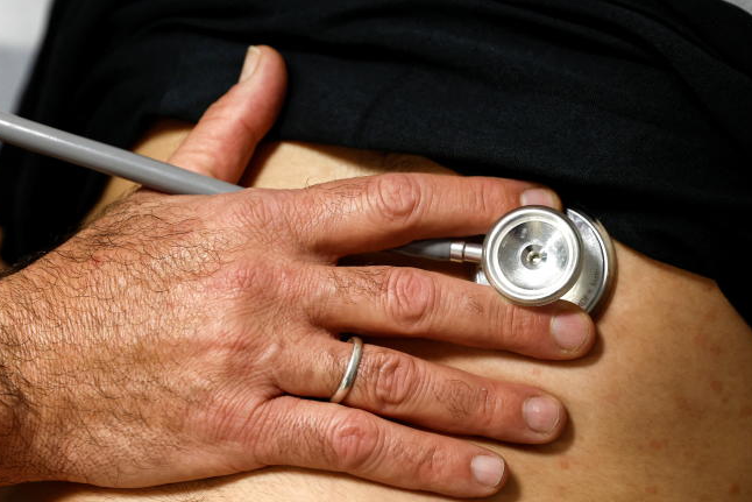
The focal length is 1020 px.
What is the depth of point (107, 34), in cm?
43.8
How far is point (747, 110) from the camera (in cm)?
33.5
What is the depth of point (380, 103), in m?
0.360
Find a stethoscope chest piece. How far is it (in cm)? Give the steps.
Pixel: (547, 257)
Edge pixels: (482, 252), (612, 263)
Apparent size = sqrt((612 - 482)**2 + (263 - 252)**2) = 130 px
True size ~ 4.2 cm
Distance = focal length * true size / apparent size = 1020 * 4.2 / 130 = 33.0 cm
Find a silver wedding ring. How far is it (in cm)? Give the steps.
Pixel: (349, 372)
Edge pixels: (338, 403), (361, 338)
Apparent size = sqrt((361 - 338)**2 + (403 - 338)**2) = 69 px
True size ~ 2.2 cm
Distance = focal length * true size / apparent size = 1020 * 2.2 / 69 = 32.5 cm
